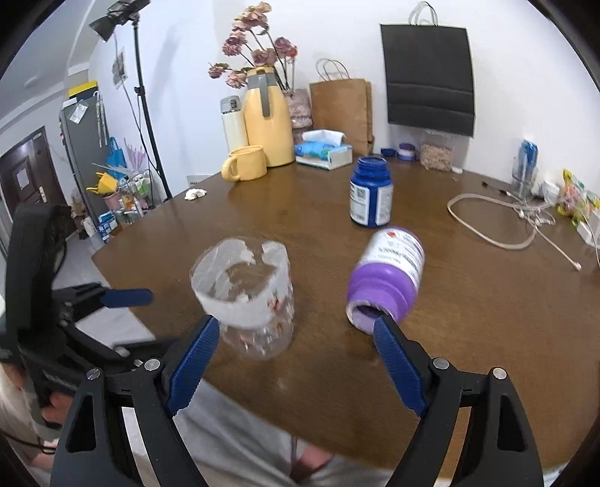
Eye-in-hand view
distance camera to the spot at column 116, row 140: 168.5 cm
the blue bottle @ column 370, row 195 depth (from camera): 29.9 cm
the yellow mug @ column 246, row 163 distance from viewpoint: 54.9 cm
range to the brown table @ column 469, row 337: 16.9 cm
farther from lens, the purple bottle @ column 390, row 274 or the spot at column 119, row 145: The spot at column 119, row 145
